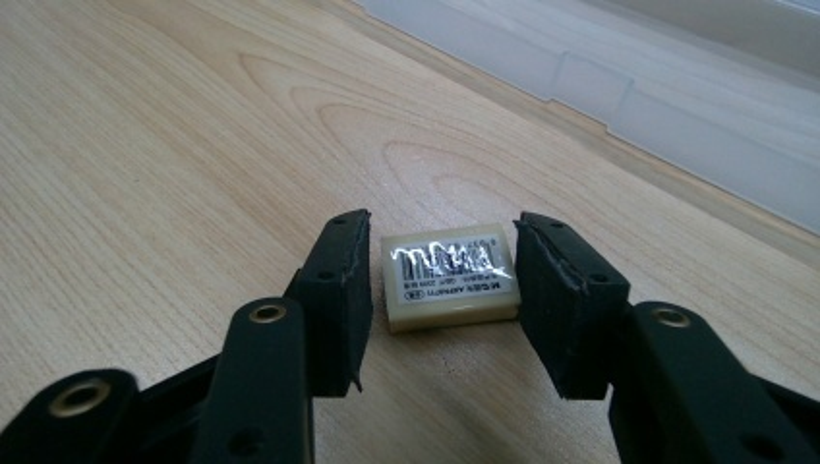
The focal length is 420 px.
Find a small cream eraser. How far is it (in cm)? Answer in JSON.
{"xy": [451, 285], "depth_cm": 10.6}
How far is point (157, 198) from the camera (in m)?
0.13
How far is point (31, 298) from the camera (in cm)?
11.6
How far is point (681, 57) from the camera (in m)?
0.16
